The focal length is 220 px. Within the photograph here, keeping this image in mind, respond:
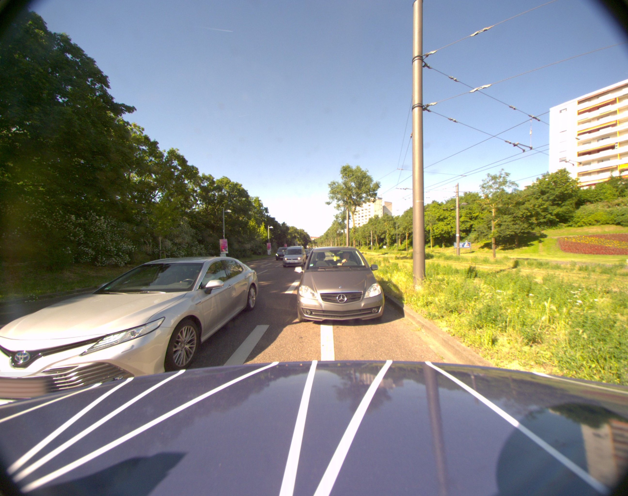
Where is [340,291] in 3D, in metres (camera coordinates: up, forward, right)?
(-0.80, 4.30, 0.50)

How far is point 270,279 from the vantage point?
12428 millimetres

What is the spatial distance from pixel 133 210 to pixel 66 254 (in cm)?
896

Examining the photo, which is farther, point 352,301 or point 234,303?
point 234,303

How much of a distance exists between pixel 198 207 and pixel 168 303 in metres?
34.3

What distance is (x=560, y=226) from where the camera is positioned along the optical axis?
1405 inches

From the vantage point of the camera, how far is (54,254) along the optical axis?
1174cm

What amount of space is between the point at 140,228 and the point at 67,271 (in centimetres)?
829

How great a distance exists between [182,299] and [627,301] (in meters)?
9.93

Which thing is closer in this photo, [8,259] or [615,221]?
[8,259]

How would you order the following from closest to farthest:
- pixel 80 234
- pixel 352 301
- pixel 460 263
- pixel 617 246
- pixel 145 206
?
pixel 352 301 → pixel 80 234 → pixel 460 263 → pixel 145 206 → pixel 617 246

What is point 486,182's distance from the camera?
20.6 metres

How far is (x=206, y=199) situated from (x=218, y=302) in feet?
86.1

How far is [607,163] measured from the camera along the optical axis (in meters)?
55.0

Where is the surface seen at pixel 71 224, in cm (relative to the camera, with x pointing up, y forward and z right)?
(177, 1518, -1680)

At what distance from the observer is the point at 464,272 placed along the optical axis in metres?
9.64

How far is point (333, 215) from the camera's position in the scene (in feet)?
107

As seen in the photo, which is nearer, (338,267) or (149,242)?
(338,267)

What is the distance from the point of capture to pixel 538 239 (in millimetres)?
34711

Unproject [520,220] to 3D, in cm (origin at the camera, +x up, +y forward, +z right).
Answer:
(448, 3239, 3011)

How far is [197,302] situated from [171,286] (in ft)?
5.26

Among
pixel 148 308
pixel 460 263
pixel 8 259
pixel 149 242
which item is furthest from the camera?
pixel 149 242

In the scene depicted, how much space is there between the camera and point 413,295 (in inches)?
238
